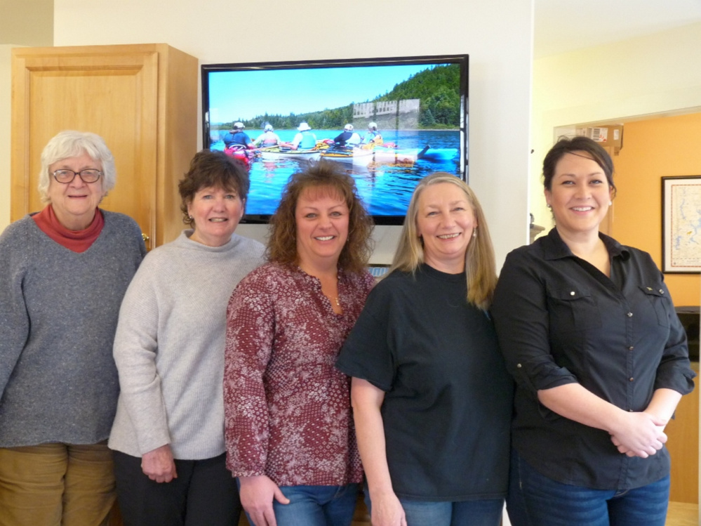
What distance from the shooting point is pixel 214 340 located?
75.3 inches

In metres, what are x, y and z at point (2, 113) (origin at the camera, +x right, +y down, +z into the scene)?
(-2.52, -1.08, 4.86)

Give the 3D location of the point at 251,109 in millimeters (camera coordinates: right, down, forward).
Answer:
(-426, -661, 2887)

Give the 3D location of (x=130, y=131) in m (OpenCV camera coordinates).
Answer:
(-0.92, -0.55, 2.81)

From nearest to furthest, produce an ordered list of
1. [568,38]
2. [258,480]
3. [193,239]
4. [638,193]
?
1. [258,480]
2. [193,239]
3. [568,38]
4. [638,193]

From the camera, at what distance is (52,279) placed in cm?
200

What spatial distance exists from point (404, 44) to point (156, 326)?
66.3 inches

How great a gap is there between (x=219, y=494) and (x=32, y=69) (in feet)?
6.66

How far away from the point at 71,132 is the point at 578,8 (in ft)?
9.42

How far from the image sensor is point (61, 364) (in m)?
2.00

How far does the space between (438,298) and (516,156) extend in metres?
1.34

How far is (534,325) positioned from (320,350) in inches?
20.7

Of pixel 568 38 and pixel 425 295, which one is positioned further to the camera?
pixel 568 38

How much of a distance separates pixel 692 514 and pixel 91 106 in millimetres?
3739

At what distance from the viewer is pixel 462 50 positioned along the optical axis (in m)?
2.82

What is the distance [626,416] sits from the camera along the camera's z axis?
150 centimetres

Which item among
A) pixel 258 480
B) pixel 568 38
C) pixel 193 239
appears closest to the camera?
pixel 258 480

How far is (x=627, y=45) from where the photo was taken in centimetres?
444

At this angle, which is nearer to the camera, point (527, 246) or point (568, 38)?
point (527, 246)

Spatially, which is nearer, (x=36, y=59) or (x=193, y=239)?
(x=193, y=239)

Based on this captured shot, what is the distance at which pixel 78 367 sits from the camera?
6.59 ft

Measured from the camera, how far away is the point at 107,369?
2049 millimetres

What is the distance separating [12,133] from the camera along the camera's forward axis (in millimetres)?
2906
